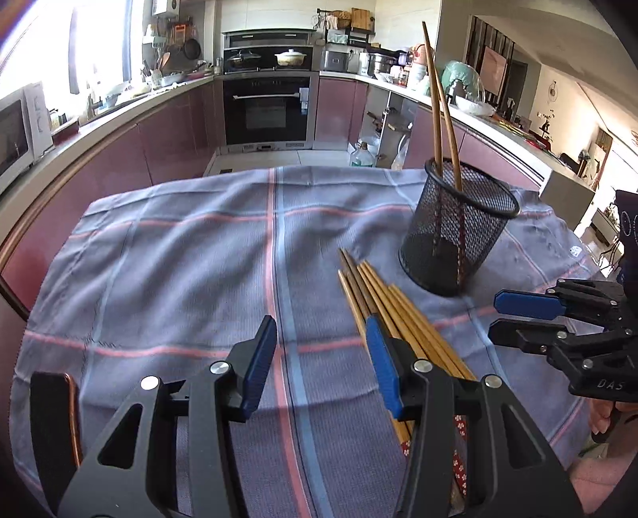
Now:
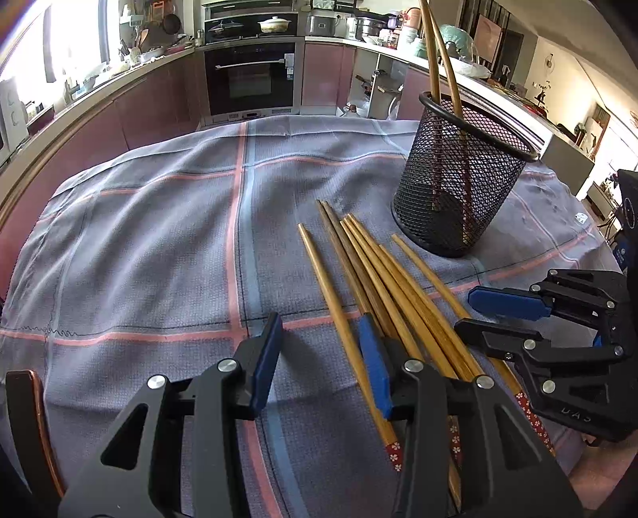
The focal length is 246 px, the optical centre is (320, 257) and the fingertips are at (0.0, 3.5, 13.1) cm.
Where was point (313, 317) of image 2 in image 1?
[336, 342]
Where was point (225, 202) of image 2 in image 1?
[261, 245]
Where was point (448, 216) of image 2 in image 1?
[445, 261]
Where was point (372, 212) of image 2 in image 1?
[383, 259]
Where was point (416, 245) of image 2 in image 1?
[418, 286]
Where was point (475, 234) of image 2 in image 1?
[467, 276]
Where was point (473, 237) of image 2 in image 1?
[465, 279]
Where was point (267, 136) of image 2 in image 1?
[293, 184]
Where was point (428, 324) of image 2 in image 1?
[425, 350]
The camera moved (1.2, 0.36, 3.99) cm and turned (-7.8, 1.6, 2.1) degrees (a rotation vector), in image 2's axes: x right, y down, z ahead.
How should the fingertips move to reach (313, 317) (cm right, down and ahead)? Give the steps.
Match in image 1: (336, 342)
Lens distortion: too large to triangulate
Depth: about 12.9 cm
Right of the camera = (x - centre x) * depth / focal length = (313 - 320) * 12.9 / 246 = -0.4 cm
Down from the camera = (y - centre y) * depth / focal length = (317 - 257) * 12.9 / 246 = 3.1 cm
From the fingertips = (right, down, depth) - fingertips = (-0.4, 3.1, 12.9) - (0.0, 3.5, 13.1) = (-0.4, -0.4, -0.2) cm
Would closing now pinch that exact spot? yes
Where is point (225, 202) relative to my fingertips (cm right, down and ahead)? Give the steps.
Match in image 1: (261, 245)
Lens distortion: too large to triangulate
Depth: about 17.4 cm
Right of the camera: about -7.3 cm
Down from the camera: about -4.2 cm
From the fingertips = (right, down, depth) - fingertips = (-7.3, -4.2, 17.4) - (0.0, 3.5, 13.1) = (-7.3, -7.7, 4.3) cm
Would closing now pinch that exact spot? no
